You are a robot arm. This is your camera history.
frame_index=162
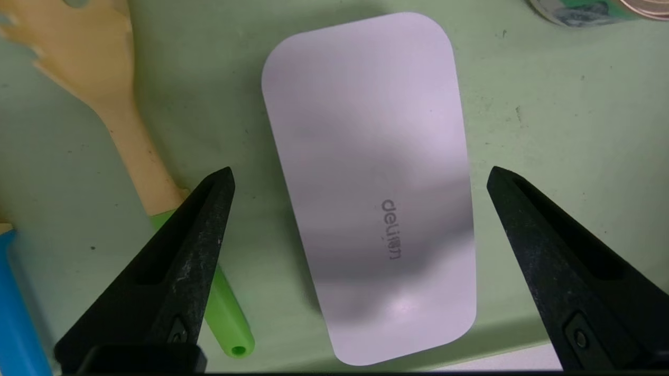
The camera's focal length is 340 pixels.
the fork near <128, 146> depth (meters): 0.116
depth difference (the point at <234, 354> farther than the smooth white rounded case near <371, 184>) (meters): 0.038
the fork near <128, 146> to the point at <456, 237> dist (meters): 0.120
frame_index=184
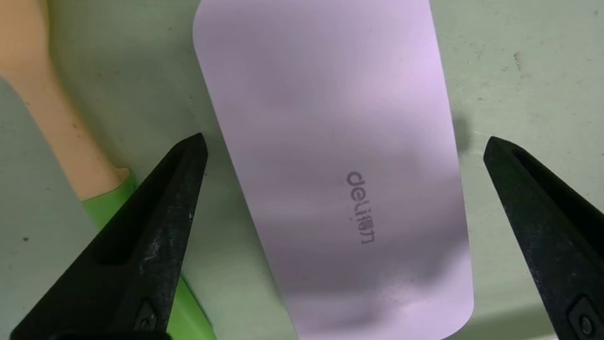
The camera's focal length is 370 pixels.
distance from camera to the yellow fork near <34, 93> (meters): 0.108
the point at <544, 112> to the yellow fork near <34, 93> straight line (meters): 0.167
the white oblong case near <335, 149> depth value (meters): 0.101
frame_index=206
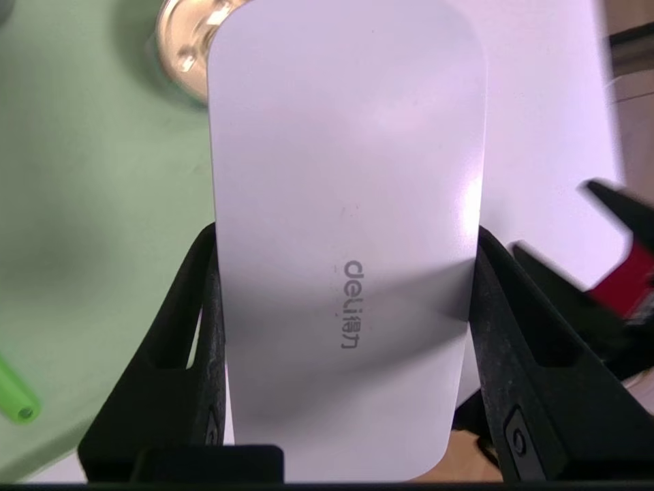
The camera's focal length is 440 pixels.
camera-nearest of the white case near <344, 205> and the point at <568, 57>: white case near <344, 205>
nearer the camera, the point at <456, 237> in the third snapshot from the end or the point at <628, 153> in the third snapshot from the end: point at <456, 237> in the third snapshot from the end
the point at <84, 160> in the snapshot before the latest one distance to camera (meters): 0.115
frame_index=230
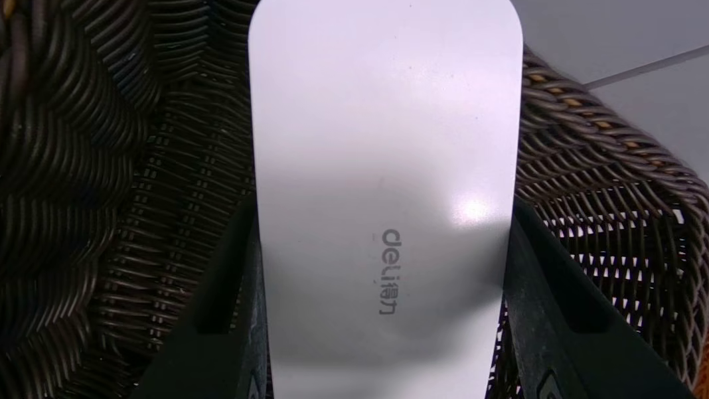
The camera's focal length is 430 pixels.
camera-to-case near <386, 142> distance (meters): 0.095
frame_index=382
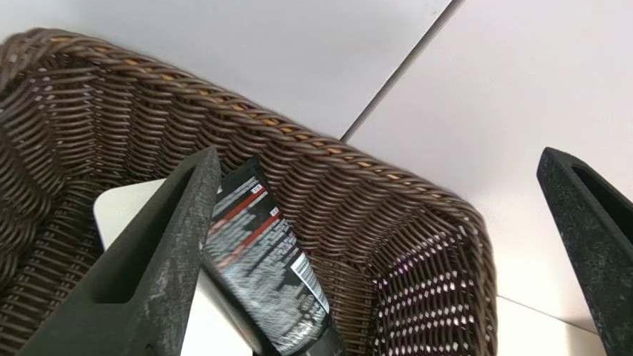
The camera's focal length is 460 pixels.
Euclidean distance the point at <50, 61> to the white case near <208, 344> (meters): 0.174
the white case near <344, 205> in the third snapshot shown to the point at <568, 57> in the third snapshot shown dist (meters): 0.495
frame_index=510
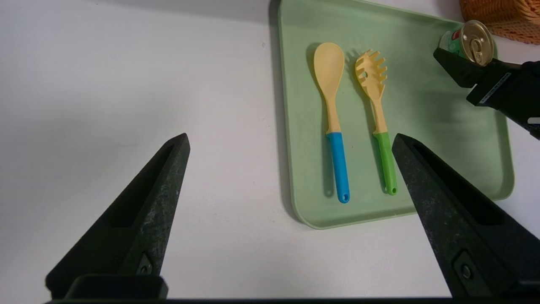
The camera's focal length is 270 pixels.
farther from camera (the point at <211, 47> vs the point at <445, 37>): point at <445, 37>
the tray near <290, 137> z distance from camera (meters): 0.285
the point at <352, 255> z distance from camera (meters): 0.309
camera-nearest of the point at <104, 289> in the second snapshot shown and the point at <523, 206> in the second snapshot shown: point at <104, 289> in the second snapshot shown
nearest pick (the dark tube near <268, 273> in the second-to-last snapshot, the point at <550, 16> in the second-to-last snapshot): point at <550, 16> in the second-to-last snapshot
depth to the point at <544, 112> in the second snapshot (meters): 0.132
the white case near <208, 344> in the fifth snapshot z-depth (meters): 0.253
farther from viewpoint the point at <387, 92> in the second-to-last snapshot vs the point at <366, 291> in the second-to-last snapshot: point at <366, 291> in the second-to-last snapshot
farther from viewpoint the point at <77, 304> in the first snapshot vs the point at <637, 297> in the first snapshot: point at <77, 304> in the first snapshot
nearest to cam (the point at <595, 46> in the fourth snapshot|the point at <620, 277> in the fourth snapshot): point at <595, 46> in the fourth snapshot
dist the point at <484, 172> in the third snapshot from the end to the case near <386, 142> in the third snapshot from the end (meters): 0.024
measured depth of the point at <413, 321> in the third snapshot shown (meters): 0.107
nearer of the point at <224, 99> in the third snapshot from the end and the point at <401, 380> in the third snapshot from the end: point at <401, 380> in the third snapshot from the end
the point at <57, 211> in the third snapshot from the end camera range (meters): 0.136
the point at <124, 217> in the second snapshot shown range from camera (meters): 0.086
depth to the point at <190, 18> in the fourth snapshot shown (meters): 0.158
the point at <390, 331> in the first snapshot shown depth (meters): 0.135
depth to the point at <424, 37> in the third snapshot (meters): 0.089
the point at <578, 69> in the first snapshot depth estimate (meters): 0.140
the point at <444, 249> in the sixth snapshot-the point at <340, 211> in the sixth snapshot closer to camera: point at <444, 249> in the sixth snapshot
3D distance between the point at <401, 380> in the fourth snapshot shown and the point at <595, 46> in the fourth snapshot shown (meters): 0.135
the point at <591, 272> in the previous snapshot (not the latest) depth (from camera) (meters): 0.097
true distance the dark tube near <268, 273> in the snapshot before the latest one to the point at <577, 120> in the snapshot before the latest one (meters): 0.189
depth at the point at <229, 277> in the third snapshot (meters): 0.099
